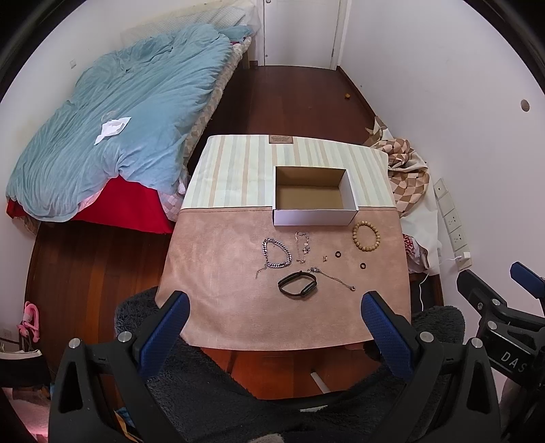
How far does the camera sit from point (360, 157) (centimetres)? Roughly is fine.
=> It's roughly 59 cm from the lens.
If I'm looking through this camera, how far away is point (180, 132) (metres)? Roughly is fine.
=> 0.53 m, roughly.
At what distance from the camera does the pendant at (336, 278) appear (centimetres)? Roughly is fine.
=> That's 43 cm.
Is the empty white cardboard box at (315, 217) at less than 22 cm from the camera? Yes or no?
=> no
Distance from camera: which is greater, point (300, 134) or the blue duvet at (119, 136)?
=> Point (300, 134).
